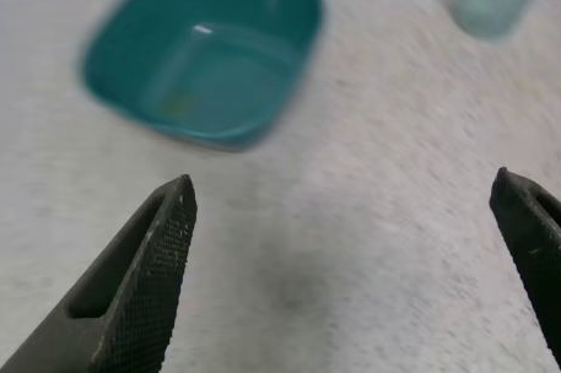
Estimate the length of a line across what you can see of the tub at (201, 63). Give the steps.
Actual span ≈ 22.2 cm
Edges: (84, 65), (303, 65)
Apparent span = 303 - 84 = 219 px
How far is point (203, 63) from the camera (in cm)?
46.5
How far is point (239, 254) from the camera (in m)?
0.373
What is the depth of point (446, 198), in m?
0.380
